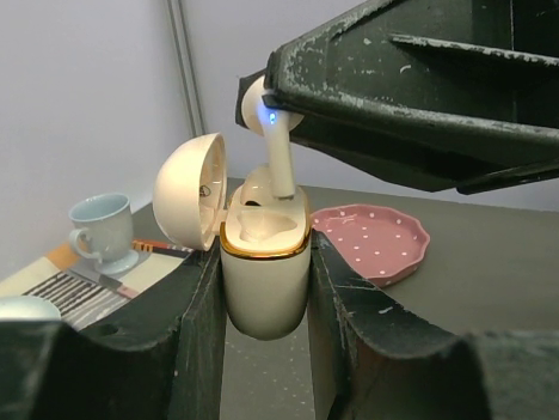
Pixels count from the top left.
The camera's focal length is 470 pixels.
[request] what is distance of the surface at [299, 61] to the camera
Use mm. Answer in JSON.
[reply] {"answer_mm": 105}
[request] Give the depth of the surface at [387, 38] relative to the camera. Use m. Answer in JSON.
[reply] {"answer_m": 0.117}
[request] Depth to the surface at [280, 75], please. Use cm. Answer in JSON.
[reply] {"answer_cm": 10.3}
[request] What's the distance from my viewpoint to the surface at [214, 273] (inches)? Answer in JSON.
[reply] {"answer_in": 4.3}
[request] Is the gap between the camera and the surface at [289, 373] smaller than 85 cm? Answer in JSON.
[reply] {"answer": true}
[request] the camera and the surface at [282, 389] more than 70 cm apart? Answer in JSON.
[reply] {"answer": false}
